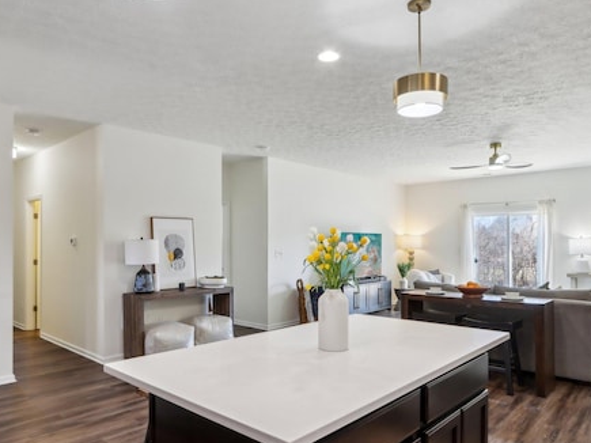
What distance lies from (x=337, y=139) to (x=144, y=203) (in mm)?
2568

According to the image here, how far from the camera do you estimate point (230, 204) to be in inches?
292

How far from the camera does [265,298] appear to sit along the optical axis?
22.1 feet

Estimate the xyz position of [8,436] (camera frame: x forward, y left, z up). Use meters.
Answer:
(2.92, 2.02, -1.52)

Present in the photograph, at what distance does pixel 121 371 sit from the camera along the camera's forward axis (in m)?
1.56

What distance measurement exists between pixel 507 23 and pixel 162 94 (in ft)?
9.21

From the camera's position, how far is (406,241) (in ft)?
33.1

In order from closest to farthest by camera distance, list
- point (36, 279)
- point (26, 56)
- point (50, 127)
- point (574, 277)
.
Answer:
point (26, 56)
point (50, 127)
point (36, 279)
point (574, 277)

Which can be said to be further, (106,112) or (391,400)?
(106,112)

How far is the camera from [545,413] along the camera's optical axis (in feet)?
11.4

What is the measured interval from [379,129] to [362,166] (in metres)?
2.33

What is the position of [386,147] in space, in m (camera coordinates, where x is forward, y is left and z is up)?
(6.22, -1.28, 1.04)

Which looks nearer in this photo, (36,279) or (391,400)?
(391,400)

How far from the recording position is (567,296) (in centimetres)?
454

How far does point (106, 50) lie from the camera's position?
3.08 m

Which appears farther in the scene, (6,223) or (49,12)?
(6,223)

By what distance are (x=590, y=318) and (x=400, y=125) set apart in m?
2.74

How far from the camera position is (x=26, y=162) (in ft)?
21.4

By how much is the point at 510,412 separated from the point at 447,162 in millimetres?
4635

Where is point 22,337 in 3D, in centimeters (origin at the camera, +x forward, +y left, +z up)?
(606, 394, -168)

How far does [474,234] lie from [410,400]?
8.47 m

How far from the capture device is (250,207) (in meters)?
7.06

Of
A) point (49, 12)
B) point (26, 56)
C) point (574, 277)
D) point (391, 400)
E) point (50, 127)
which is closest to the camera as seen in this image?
point (391, 400)
